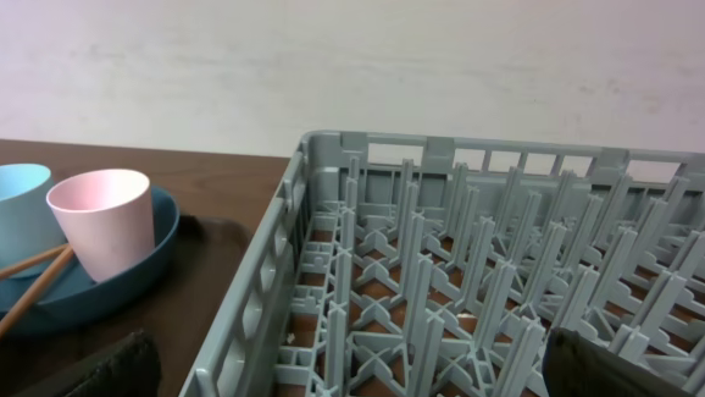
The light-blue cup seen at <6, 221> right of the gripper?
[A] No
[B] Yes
[A]
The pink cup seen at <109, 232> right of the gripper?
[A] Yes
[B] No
[B]
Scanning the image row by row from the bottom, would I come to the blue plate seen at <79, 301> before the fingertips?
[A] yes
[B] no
[B]
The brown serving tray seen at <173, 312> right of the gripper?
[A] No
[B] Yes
[A]
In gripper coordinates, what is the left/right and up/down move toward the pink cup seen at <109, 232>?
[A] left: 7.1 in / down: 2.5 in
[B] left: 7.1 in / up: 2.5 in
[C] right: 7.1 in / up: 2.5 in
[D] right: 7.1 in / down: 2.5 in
[A]
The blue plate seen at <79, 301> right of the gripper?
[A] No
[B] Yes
[A]
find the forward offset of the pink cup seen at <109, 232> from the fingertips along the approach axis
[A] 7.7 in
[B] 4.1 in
[A]
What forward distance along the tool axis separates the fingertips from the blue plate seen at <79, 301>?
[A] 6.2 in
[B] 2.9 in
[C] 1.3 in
[A]
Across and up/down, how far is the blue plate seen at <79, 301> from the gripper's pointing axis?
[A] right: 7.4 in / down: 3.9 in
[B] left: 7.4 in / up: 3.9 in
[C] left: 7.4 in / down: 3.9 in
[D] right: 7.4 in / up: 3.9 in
[C]
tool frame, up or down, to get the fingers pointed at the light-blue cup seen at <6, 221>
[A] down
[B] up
[A]
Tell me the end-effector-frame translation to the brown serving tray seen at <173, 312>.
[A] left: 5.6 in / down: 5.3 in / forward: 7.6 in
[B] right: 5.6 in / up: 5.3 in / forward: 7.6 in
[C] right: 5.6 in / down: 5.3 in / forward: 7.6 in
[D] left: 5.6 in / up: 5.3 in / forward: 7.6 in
[A]
